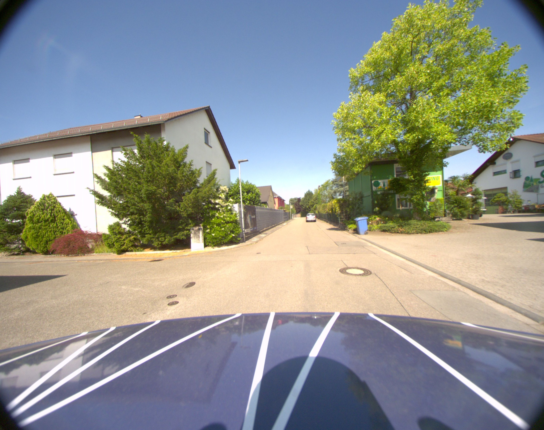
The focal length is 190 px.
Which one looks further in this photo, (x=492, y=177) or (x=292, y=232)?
(x=492, y=177)

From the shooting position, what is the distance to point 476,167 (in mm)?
29707

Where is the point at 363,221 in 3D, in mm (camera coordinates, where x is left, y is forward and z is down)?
(-5610, 11808, 259)

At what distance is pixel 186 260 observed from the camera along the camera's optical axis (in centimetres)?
802

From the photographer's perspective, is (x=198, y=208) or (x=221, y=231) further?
(x=221, y=231)

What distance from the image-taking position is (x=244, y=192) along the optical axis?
1990 cm

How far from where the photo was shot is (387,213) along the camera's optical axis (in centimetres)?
1443

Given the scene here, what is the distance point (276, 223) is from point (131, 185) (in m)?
19.7

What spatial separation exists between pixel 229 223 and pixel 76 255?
8.58 metres

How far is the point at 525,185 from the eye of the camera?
79.1ft

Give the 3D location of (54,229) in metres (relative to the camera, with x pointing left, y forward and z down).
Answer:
(12.67, 11.08, 0.69)

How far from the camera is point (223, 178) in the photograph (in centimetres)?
1907

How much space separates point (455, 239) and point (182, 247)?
42.2 ft

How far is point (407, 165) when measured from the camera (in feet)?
38.2

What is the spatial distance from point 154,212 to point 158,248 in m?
2.14

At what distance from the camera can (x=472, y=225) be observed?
11.6 meters

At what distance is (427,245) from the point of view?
7.46 meters

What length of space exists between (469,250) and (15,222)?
73.2 ft

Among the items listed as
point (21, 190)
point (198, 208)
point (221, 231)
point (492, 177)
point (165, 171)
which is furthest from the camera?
point (492, 177)

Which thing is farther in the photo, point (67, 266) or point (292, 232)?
point (292, 232)

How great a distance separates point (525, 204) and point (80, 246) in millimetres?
42185

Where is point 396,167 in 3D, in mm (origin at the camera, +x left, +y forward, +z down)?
(-12887, 20005, -5167)

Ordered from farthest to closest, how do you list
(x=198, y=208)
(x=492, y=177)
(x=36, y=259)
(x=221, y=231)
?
(x=492, y=177) → (x=36, y=259) → (x=221, y=231) → (x=198, y=208)
